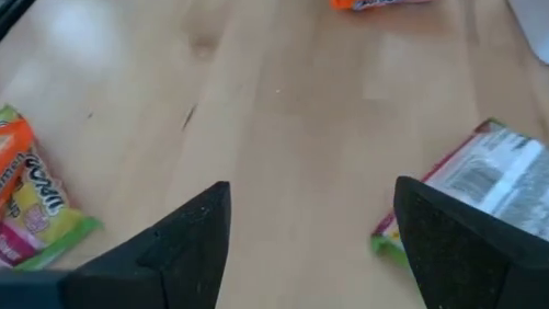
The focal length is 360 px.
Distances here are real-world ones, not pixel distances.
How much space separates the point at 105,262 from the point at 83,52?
350mm

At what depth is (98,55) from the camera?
1.139 ft

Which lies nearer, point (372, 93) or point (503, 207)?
point (503, 207)

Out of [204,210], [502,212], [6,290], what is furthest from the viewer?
[502,212]

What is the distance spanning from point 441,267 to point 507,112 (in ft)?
0.875

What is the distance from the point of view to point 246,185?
0.265 metres

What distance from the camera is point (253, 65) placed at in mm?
329

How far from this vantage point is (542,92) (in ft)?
0.976

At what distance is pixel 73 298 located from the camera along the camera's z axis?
4.1cm

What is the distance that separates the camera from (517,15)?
340 mm

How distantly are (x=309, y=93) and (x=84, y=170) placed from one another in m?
0.193

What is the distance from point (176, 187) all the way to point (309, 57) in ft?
0.558

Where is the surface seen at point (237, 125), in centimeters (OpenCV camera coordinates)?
(-3.1, -2.4, 29.4)

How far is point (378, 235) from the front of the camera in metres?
0.231

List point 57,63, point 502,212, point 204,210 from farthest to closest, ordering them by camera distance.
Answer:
point 57,63, point 502,212, point 204,210

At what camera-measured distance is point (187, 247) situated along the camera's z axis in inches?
2.89

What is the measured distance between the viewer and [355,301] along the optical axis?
21.9 centimetres

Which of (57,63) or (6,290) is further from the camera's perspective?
(57,63)

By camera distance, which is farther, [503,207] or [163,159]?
[163,159]

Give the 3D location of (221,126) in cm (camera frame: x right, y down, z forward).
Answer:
(-4.4, -2.3, 29.4)

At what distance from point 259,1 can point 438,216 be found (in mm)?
354

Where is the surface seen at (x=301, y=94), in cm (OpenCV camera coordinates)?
(2.4, -5.2, 30.8)

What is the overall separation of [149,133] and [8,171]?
0.101 m
